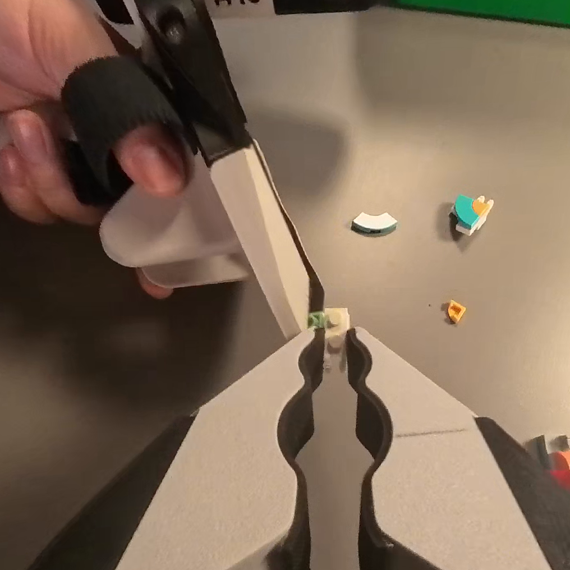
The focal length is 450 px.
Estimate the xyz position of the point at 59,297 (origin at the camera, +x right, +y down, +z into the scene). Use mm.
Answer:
(-94, 9, 208)

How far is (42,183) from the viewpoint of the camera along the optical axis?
18.0 cm

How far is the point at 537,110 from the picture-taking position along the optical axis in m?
0.263

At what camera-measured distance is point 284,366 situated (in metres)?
0.112

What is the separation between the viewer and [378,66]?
27.7 centimetres

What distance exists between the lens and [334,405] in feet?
0.595

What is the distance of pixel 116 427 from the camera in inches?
7.05

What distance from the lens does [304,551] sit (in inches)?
5.70

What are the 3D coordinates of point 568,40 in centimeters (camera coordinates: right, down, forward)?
(17.4, -14.4, 29.0)

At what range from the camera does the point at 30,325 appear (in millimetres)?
201

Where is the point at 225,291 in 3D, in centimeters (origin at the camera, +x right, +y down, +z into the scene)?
(-2.5, 0.6, 20.9)

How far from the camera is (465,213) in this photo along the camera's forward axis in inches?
8.58
